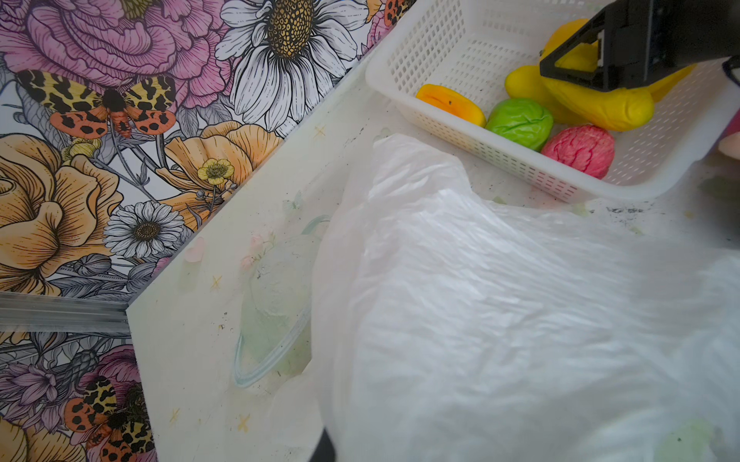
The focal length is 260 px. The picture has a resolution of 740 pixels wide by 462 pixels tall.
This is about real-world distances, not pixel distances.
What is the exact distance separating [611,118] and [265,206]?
0.52 metres

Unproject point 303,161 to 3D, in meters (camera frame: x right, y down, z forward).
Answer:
(-0.111, -0.110, 0.505)

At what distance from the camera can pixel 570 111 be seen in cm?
32.4

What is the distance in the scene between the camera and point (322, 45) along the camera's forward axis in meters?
0.50

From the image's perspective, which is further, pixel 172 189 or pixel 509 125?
pixel 172 189

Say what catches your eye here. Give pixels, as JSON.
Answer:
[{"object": "bag", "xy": [500, 320]}]

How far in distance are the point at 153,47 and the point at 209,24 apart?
8.3 cm

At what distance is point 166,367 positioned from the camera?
45.1 cm

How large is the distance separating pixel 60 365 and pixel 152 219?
25.9 centimetres

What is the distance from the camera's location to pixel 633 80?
223 mm

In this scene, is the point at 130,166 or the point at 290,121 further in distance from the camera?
the point at 290,121

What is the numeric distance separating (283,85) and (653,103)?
1.746 feet

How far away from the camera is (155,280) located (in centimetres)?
53.5

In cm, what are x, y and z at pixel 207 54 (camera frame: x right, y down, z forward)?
(-23.5, -24.1, 40.0)

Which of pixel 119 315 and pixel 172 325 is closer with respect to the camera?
pixel 172 325

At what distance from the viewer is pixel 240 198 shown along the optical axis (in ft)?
1.74

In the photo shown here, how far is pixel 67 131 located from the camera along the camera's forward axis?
35.6cm

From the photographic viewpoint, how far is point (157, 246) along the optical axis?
0.54 meters
